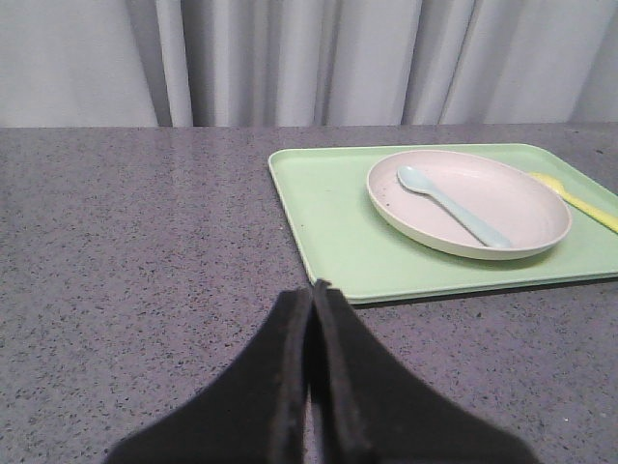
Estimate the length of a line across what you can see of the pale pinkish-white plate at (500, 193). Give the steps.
Real size ≈ 19.1 cm
Edge pixels: (367, 180), (567, 230)
Apparent size = √((567 - 367)² + (230 - 180)²) = 206 px
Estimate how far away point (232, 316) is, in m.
0.35
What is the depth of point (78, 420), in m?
0.27
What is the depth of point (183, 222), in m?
0.45
